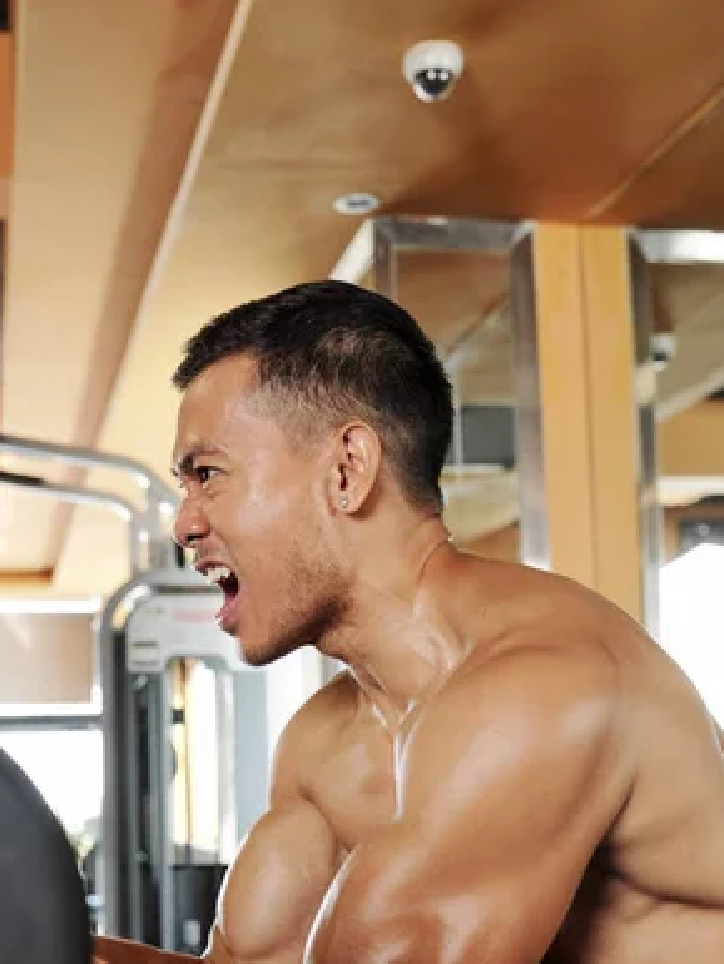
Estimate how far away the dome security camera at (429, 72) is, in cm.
261.1
